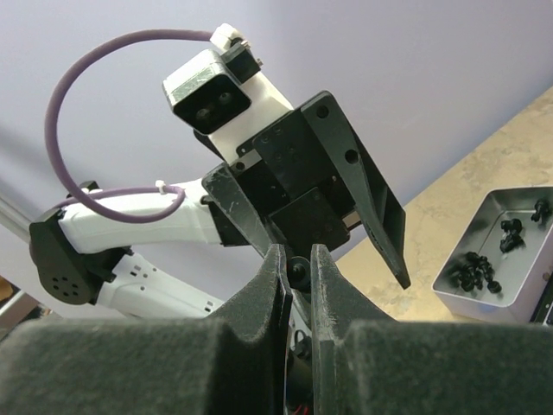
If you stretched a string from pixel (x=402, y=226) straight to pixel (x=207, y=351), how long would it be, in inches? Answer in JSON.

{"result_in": 9.1}

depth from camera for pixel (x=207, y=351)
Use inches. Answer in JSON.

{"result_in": 1.3}

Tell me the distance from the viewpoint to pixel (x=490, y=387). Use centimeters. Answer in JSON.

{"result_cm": 2.9}

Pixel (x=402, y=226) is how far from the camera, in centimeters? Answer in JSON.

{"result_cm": 24.6}

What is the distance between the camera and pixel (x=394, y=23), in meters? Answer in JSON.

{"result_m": 0.667}

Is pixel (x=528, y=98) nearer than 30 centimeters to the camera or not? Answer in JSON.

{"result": false}

